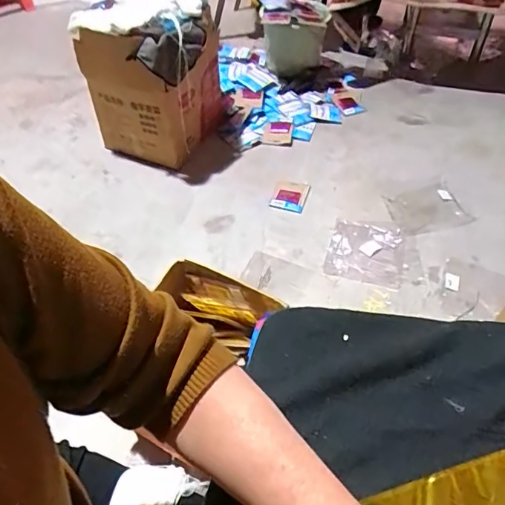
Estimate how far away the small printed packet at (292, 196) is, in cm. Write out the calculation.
Opposite edges: (274, 191), (306, 199)
Real span ≈ 11.7 cm
Span in pixels = √((306 - 274)² + (199 - 191)²) = 33 px
Focal length ≈ 470 px
Depth = focal length × real span / span in pixels = 470 × 11.7 / 33 = 166.6 cm
